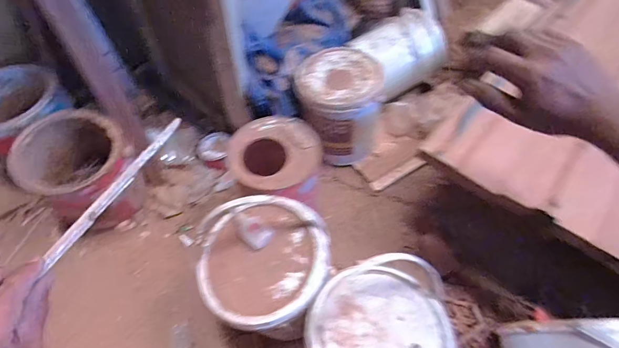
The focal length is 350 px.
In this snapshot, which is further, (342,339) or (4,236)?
(4,236)

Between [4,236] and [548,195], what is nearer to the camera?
[548,195]

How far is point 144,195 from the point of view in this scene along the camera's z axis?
789 millimetres

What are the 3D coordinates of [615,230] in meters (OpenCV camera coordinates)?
(0.460, 0.085, 0.521)

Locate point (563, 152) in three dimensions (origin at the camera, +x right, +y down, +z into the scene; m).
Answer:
(0.384, -0.032, 0.525)

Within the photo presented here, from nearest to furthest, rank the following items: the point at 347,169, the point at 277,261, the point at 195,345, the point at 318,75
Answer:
the point at 277,261
the point at 195,345
the point at 318,75
the point at 347,169

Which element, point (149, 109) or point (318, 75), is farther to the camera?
point (149, 109)

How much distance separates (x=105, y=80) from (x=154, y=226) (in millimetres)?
313

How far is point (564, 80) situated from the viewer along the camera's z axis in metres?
0.320

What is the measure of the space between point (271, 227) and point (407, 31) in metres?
0.593

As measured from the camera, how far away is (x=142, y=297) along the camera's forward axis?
0.669 meters

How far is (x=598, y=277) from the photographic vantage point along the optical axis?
50.7 cm

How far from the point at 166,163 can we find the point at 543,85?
72.6cm

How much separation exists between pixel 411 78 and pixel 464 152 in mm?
377

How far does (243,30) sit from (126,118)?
0.296 m

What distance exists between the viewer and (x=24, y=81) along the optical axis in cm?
80.2

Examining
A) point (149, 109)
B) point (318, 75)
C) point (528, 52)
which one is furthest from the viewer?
point (149, 109)

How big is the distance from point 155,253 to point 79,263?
0.500 feet

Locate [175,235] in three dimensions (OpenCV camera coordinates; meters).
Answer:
(-0.286, 0.131, 0.737)

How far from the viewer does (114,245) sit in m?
0.735

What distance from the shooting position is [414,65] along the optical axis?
0.855 m

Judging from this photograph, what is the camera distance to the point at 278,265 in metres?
0.484

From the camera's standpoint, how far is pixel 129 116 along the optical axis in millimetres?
707
